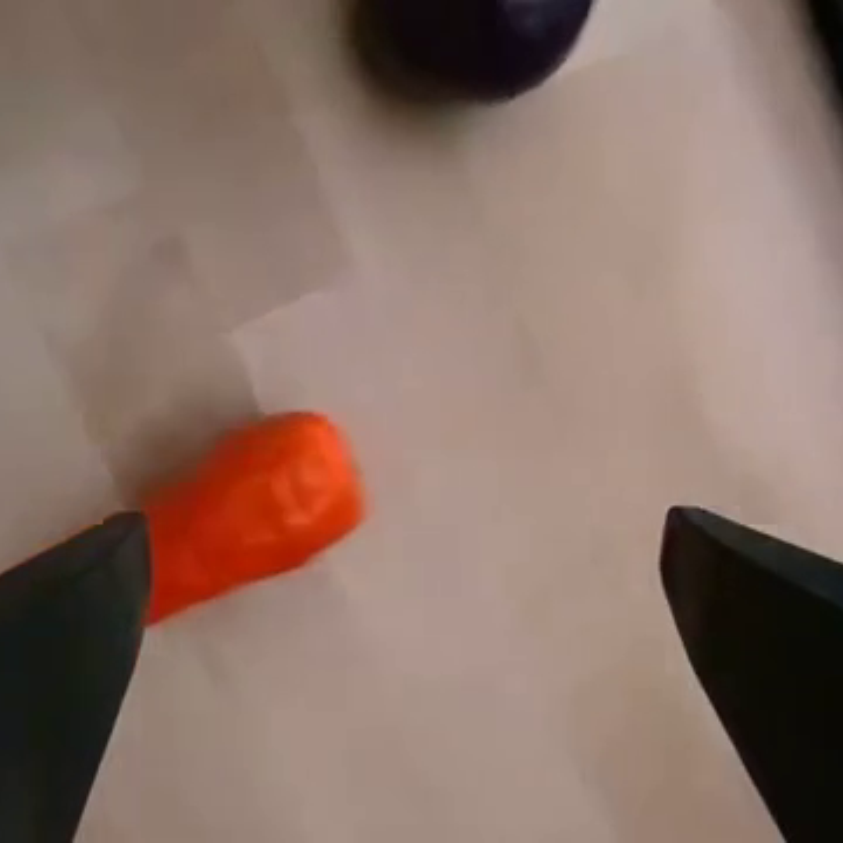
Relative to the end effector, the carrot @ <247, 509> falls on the left.
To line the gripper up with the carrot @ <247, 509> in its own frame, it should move 3 cm to the left and 4 cm down.
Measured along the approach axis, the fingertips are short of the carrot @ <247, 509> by 8 cm.
